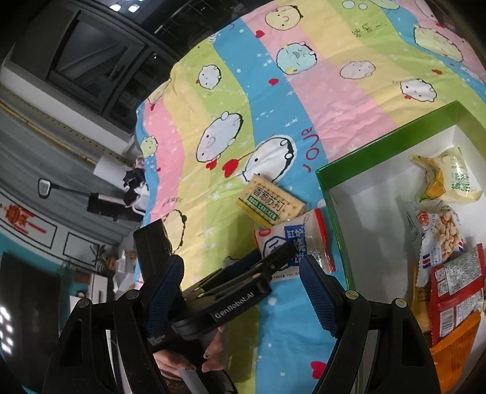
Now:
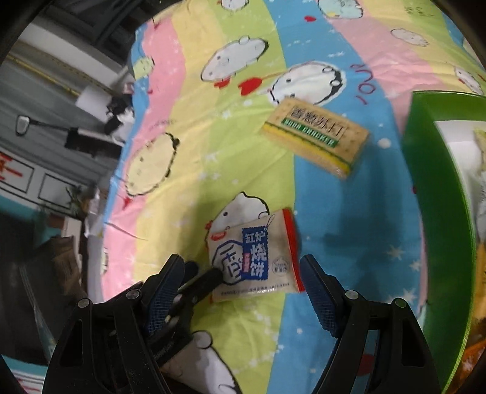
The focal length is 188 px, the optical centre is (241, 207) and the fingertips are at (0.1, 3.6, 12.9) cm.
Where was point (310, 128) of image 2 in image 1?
[262, 205]
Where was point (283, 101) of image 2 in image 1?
[252, 179]
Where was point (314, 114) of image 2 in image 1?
[268, 192]
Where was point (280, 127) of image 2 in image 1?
[246, 203]
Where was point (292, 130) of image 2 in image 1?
[253, 206]
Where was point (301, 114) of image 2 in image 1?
[260, 192]
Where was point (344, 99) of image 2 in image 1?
[293, 170]
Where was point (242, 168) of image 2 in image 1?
[229, 239]
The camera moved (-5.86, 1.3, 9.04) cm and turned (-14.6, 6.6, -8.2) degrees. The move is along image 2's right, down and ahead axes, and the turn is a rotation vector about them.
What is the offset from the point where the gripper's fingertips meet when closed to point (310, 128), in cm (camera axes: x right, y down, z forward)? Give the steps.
In image 1: (262, 205)
Lens distortion: too large to triangulate
Depth by eye ≈ 15.7 cm
Right of the camera ≈ 6.5 cm
Down from the camera ≈ -7.4 cm
From the fingertips = (right, down, depth) − fingertips = (6.5, -7.4, 15.7) − (0.1, 3.6, 12.9) = (6.4, -11.0, 2.8) cm
Is that point where the fingertips would close? no
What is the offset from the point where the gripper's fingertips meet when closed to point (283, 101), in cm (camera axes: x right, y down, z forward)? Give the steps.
In image 1: (252, 179)
Lens distortion: too large to triangulate
Depth by eye ≈ 18.1 cm
Right of the camera ≈ 4.7 cm
Down from the camera ≈ -11.8 cm
From the fingertips = (right, down, depth) − fingertips = (4.7, -11.8, 18.1) − (0.1, 3.6, 12.9) = (4.6, -15.4, 5.2) cm
Is that point where the fingertips would close? no
